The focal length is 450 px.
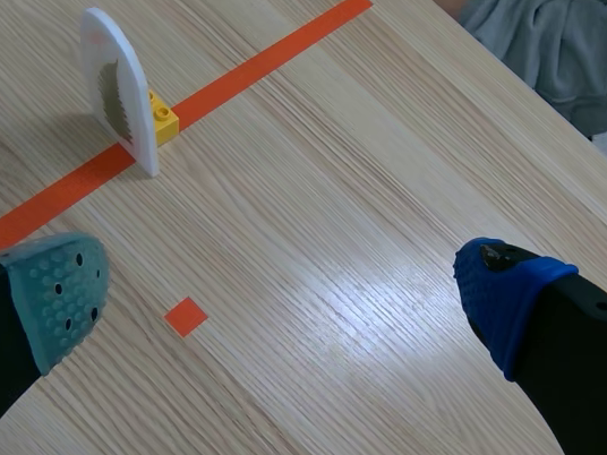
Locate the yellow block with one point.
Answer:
[160, 114]

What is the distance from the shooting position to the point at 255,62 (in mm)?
384

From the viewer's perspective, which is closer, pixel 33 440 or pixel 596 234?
pixel 33 440

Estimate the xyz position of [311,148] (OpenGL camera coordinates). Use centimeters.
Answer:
(0.7, 6.4, -36.2)

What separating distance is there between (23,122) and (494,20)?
1.604 feet

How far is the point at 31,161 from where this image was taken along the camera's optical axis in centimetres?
30.8

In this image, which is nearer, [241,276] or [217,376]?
[217,376]

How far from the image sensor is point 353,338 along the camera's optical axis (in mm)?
308

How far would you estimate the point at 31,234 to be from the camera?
28.9 centimetres

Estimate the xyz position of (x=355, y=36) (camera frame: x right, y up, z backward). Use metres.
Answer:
(0.049, 0.181, -0.422)

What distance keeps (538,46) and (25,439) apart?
615 mm

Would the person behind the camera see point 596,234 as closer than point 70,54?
No

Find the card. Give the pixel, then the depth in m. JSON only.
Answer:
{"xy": [119, 85], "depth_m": 0.268}

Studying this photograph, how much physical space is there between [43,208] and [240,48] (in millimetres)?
205

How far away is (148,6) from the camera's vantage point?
38.2cm

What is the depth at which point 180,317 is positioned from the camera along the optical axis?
28.9 centimetres

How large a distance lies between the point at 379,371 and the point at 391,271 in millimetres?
76

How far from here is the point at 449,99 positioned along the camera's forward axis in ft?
1.372

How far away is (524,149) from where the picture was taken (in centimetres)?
41.5
